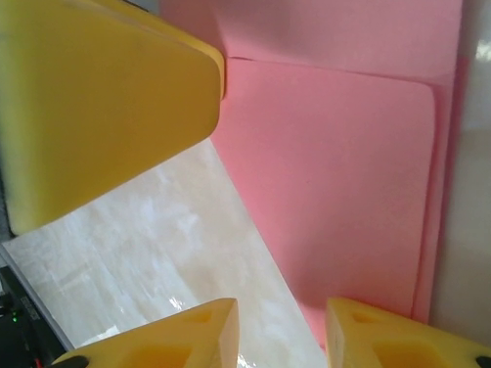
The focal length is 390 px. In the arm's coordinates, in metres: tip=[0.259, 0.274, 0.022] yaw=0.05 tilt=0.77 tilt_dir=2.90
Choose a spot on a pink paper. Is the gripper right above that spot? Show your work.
Pink paper: pixel (325, 151)
Where the gripper would land: (313, 296)
Offset right in the picture ≈ 0.003 m
Offset up in the picture ≈ 0.039 m
Picture right, in the arm's axes = (cos(yaw), sin(yaw)) = (cos(0.05), sin(0.05)) = (0.999, 0.050)
Picture up, in the arm's axes = (-sin(yaw), cos(yaw)) = (-0.050, 0.999)
Move = offset right × picture right + offset up × picture up = 0.003 × (0.999, 0.050) + 0.039 × (-0.050, 0.999) = (0.001, 0.039) m
Goal = tip + move = (0.259, 0.274) + (0.001, 0.039) = (0.260, 0.313) m
Length of the move = √(0.001² + 0.039²) = 0.039 m
Lined up (within 0.02 m)? 0.039 ≥ 0.02, so no
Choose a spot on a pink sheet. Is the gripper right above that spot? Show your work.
Pink sheet: pixel (366, 2)
Where the gripper would land: (313, 296)
Offset right in the picture ≈ 0.013 m
Offset up in the picture ≈ 0.069 m
Picture right, in the arm's axes = (cos(yaw), sin(yaw)) = (cos(0.05), sin(0.05)) = (0.999, 0.050)
Picture up, in the arm's axes = (-sin(yaw), cos(yaw)) = (-0.050, 0.999)
Move = offset right × picture right + offset up × picture up = 0.013 × (0.999, 0.050) + 0.069 × (-0.050, 0.999) = (0.010, 0.070) m
Goal = tip + move = (0.259, 0.274) + (0.010, 0.070) = (0.269, 0.344) m
Length of the move = √(0.010² + 0.070²) = 0.071 m
Lined up (within 0.02 m)? 0.071 ≥ 0.02, so no
